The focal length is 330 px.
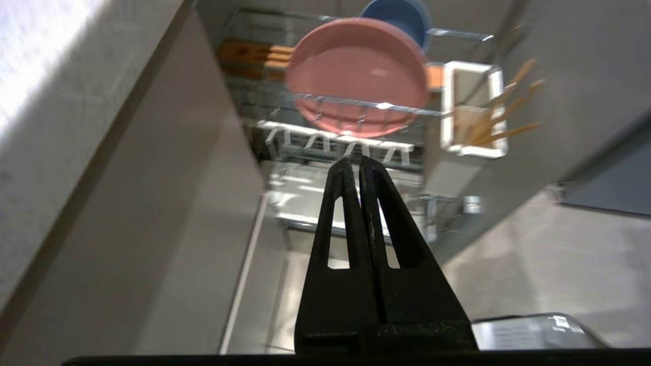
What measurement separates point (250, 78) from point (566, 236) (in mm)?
868

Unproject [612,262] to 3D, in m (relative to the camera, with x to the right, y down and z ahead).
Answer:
(0.727, 0.194, 0.833)

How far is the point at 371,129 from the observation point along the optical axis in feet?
1.806

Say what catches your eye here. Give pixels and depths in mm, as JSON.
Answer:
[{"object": "plate", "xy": [356, 77], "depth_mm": 505}]

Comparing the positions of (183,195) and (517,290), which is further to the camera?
(517,290)

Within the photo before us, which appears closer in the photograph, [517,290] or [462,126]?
[462,126]

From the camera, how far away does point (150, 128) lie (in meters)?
0.267

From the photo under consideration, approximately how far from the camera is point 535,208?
2.934 feet

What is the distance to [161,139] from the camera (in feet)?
0.934

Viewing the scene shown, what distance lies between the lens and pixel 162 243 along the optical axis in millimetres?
309

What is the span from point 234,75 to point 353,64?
20.1 centimetres

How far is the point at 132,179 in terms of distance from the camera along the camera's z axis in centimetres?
25.4

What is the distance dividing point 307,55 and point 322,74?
1.63 inches

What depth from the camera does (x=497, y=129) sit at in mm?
483

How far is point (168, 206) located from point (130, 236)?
0.169 feet

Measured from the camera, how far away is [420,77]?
18.26 inches

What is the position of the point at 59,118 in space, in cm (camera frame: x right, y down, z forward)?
(-11.8, -3.0, 14.6)
